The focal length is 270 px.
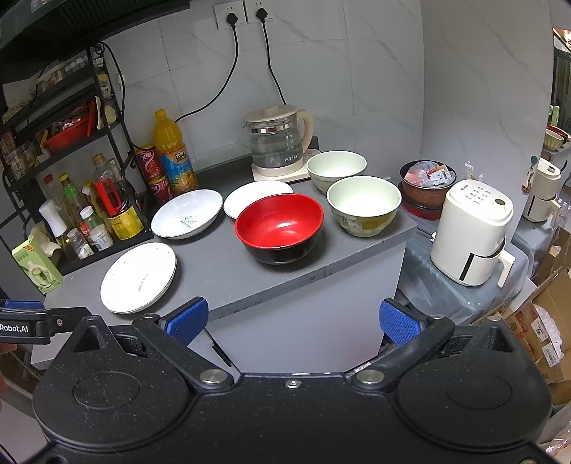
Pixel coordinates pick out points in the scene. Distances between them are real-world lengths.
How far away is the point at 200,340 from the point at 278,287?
0.210 metres

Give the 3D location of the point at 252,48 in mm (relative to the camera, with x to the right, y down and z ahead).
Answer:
(-126, -544, 632)

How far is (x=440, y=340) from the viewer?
0.068m

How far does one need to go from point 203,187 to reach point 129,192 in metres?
0.274

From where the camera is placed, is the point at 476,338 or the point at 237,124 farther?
the point at 237,124

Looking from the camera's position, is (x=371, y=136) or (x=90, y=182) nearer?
(x=90, y=182)

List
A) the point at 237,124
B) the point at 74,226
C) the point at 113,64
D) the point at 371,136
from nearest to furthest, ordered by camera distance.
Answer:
the point at 113,64, the point at 74,226, the point at 237,124, the point at 371,136

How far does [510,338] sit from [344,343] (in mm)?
747

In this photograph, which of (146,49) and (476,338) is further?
(146,49)

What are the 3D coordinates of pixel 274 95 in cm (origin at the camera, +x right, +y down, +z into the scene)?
(-6.4, -43.3, 74.9)

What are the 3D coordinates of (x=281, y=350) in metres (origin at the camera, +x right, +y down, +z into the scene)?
(-0.034, 0.298, 0.624)

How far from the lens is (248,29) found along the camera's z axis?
592mm

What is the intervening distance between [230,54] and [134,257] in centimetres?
61.2

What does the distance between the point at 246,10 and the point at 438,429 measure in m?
0.869

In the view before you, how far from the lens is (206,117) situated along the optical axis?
710mm

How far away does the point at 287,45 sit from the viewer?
2.175 feet

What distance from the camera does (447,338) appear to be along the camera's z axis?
7.1 cm

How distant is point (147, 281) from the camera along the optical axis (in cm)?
50.2

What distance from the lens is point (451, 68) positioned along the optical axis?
2.423ft

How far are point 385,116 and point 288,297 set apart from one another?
0.821 metres

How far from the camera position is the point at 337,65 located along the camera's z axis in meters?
0.754

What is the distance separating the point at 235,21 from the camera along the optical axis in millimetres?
556

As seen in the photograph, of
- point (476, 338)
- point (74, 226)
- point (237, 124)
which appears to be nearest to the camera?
point (476, 338)
